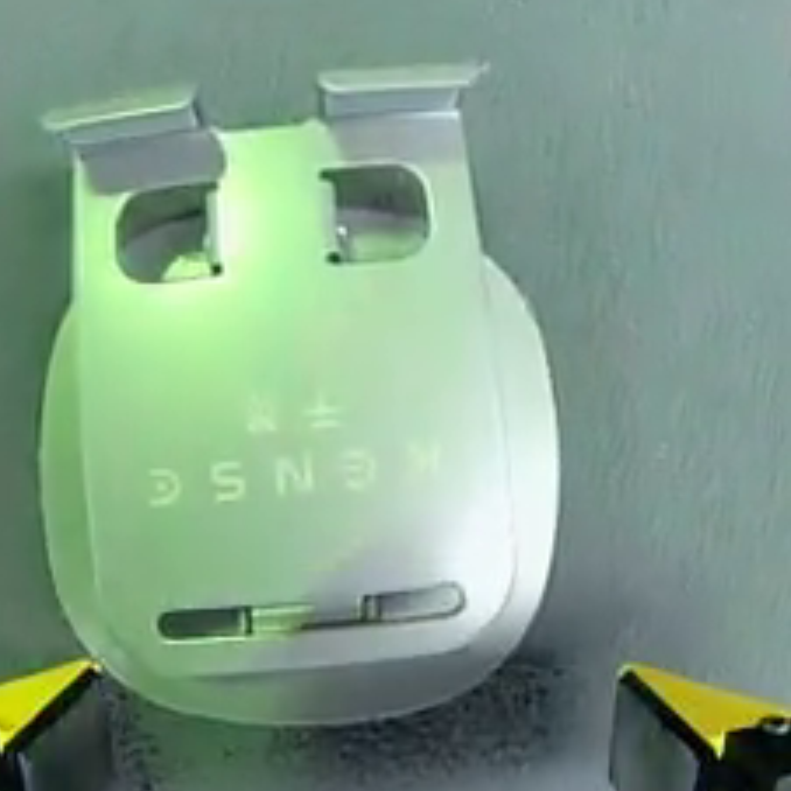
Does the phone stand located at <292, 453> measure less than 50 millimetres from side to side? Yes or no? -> no
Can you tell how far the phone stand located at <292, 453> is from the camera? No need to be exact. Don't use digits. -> ninety-seven millimetres
